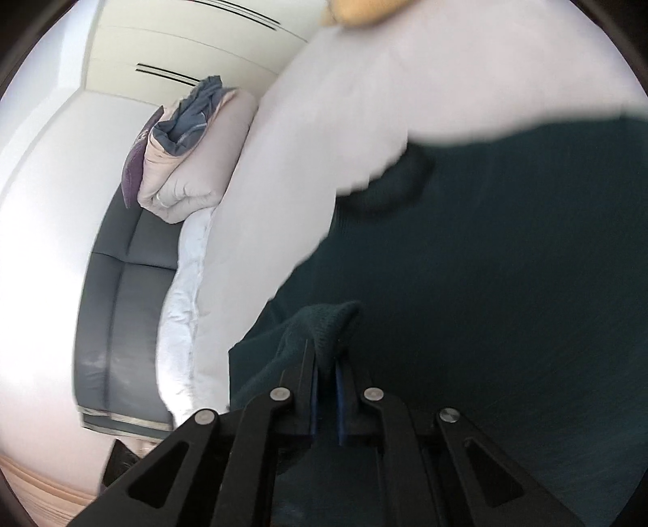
Prompt: What's the camera depth reading for the sweater at (486, 304)?
Response: 110 mm.

Prompt: Is pixel (401, 208) or is pixel (467, 206) the farther one from the camera?
Response: Pixel (401, 208).

Prompt: Pixel (203, 369) or pixel (365, 164), farther from camera?
Response: Pixel (203, 369).

Prompt: I need to know if pixel (348, 136) is closer than 500 mm to the camera. Write 1 for yes and 0 for no.
Response: 1

